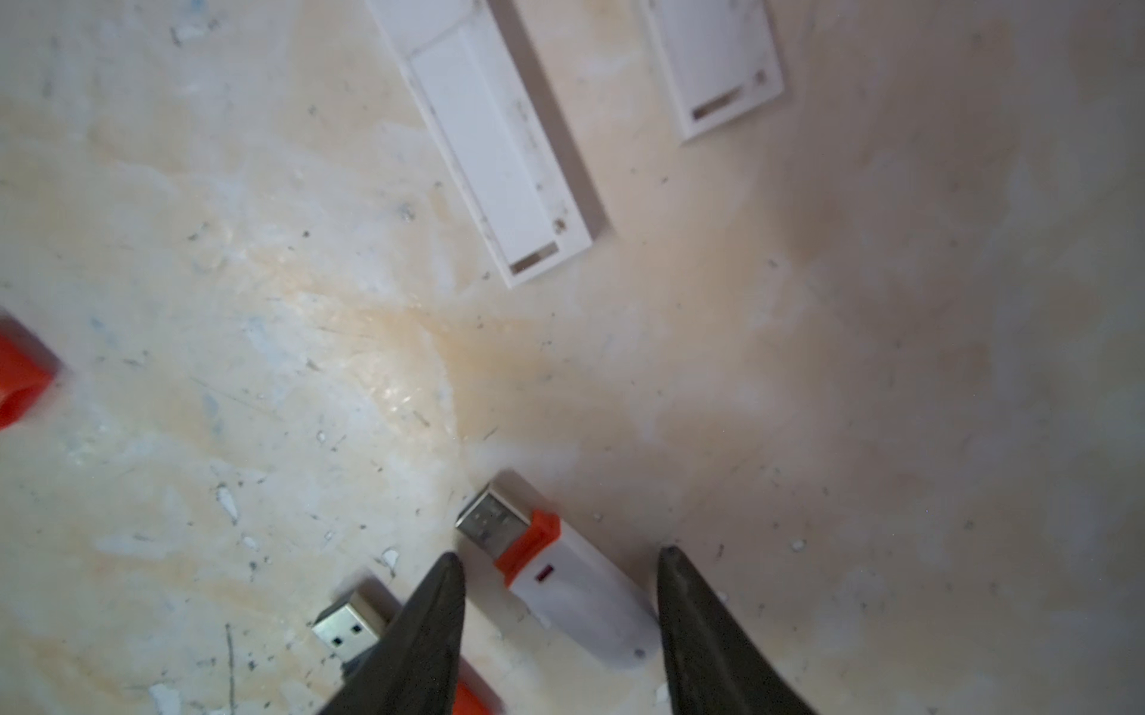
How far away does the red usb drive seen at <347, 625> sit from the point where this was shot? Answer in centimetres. 9.5
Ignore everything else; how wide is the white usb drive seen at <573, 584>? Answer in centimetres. 2.0
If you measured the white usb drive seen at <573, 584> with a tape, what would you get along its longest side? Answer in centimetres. 5.6
